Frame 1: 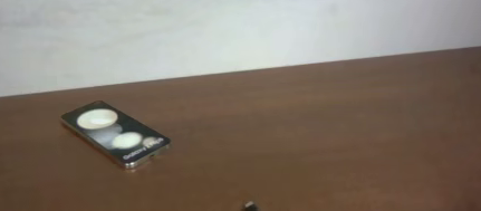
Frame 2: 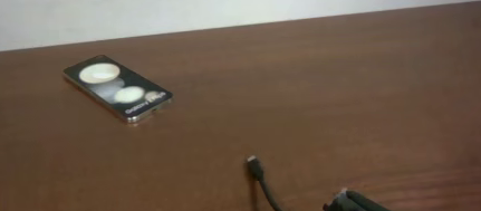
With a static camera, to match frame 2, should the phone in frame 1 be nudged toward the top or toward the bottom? toward the top
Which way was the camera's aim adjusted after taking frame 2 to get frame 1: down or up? up
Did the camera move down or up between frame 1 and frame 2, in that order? down
